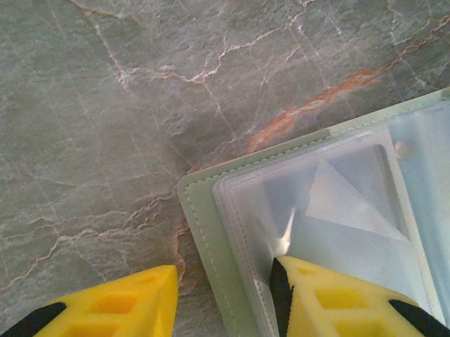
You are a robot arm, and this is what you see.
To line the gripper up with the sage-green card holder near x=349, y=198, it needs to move four centimetres right.
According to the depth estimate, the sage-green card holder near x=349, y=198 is ten centimetres from the camera.
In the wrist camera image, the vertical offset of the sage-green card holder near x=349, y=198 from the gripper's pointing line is two centimetres up.
